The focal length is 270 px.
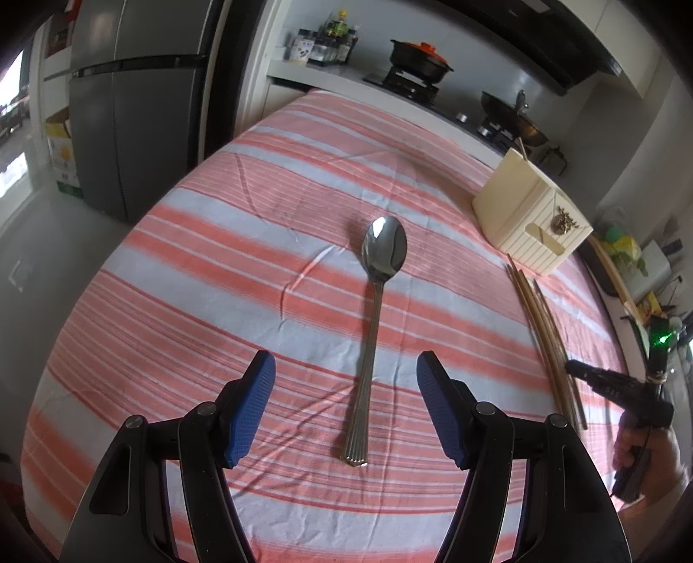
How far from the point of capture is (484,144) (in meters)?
0.613

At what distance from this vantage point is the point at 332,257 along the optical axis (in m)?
0.212

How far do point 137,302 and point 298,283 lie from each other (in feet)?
0.368

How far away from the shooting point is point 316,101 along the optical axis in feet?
1.573

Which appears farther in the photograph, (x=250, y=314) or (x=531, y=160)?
(x=531, y=160)

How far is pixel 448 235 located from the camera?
29.8 cm

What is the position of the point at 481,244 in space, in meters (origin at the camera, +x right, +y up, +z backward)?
(0.183, 0.056, -0.322)

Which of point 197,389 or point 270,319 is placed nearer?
point 197,389

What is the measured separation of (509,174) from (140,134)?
1.056 meters

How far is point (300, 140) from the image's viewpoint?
0.319 m

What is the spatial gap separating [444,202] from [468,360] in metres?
0.238

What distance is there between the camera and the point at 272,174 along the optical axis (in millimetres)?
253

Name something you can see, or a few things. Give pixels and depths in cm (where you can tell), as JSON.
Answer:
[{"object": "fridge", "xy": [130, 108]}, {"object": "steel spoon", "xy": [376, 303], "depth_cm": 19.8}, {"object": "holder", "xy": [531, 221], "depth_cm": 29.0}]

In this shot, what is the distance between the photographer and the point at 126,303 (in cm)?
12.7

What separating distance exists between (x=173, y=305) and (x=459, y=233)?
0.316 m

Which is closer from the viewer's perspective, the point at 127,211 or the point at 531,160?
the point at 127,211

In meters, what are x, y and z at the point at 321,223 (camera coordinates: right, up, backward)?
(-0.020, 0.057, -0.233)

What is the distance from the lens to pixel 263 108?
0.616 metres
